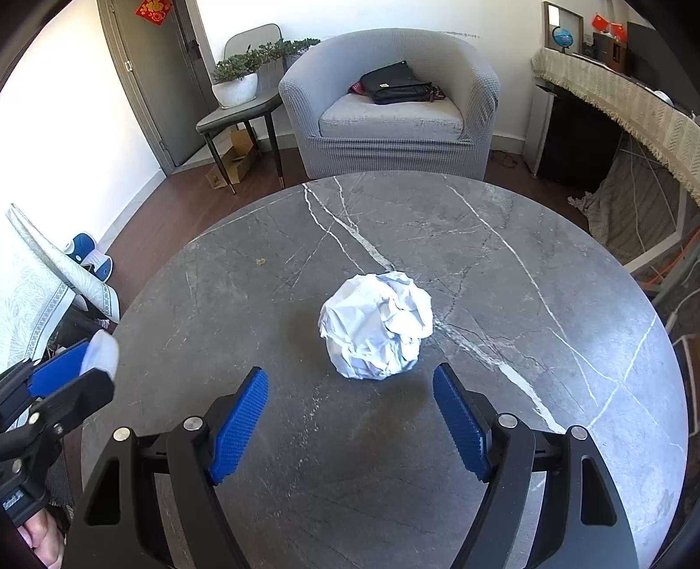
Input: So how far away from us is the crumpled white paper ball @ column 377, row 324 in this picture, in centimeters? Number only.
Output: 10.3
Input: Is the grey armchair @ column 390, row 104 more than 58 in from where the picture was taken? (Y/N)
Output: N
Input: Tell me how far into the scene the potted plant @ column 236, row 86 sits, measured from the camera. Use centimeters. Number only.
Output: 87.9
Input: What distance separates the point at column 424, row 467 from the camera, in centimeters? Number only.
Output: 9.8
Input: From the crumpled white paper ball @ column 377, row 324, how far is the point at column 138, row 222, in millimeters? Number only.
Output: 1987
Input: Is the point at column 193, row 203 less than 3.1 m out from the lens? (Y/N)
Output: Y
